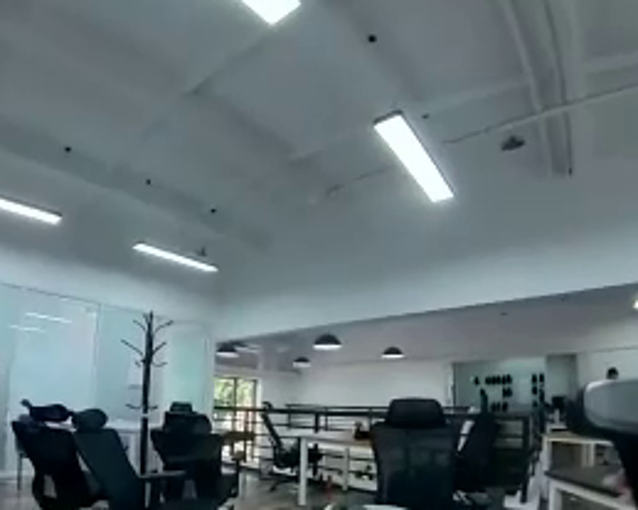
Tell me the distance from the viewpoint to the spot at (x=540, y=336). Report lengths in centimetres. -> Approx. 523.9cm.
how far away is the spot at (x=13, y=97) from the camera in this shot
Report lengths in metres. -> Approx. 2.715m.
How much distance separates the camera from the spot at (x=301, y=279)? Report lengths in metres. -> Approx. 5.409m.
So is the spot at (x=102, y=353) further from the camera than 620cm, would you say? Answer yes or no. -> No.
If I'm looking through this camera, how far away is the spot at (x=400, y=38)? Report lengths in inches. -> Approx. 110.5in.
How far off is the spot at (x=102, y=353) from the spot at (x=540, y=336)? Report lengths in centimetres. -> Approx. 626.7cm.
